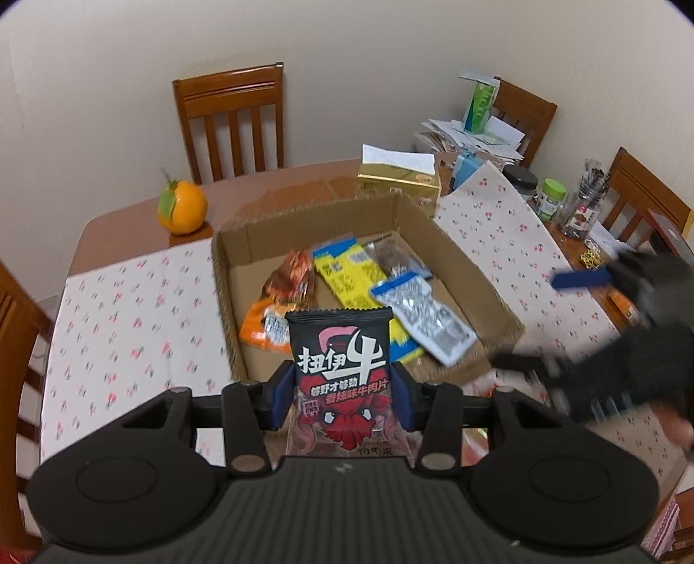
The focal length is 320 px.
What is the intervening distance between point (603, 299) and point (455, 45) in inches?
48.67

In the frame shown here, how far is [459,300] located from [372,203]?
16.6 cm

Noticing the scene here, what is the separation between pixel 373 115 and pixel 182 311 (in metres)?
1.178

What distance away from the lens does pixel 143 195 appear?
1.064 m

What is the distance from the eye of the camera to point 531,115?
105.8 cm

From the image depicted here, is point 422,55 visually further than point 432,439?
Yes

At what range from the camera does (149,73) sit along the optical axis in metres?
0.748

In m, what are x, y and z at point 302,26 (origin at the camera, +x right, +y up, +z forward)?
(-0.141, 0.918, 0.831)

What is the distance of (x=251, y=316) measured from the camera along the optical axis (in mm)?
313

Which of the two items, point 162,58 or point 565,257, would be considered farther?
point 162,58

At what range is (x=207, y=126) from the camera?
941mm

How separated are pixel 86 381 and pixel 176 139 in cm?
100.8

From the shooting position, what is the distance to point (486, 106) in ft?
3.334

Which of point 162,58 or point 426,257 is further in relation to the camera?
point 162,58

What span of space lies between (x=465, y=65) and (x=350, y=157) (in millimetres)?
701

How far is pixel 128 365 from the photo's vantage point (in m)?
0.297

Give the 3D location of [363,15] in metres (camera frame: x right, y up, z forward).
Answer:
(0.074, 1.004, 0.854)

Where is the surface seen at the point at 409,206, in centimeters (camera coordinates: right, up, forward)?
(8.6, 11.1, 40.6)

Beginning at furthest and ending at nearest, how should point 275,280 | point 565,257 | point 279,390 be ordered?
point 565,257 → point 275,280 → point 279,390

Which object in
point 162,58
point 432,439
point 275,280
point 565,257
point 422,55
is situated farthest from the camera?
point 422,55

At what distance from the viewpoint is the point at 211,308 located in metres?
0.358

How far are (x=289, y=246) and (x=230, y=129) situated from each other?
851 mm

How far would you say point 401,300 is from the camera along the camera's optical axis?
0.335 metres
